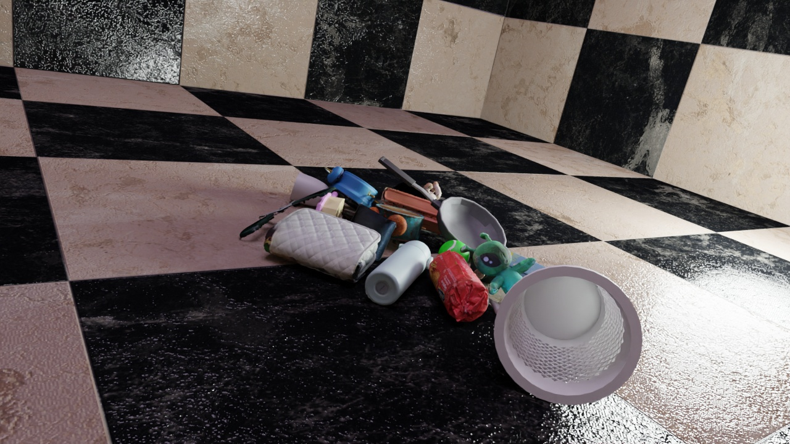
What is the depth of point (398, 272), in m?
1.022
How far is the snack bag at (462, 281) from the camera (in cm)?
102.4
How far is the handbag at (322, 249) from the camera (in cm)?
108.2
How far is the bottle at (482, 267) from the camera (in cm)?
116.9
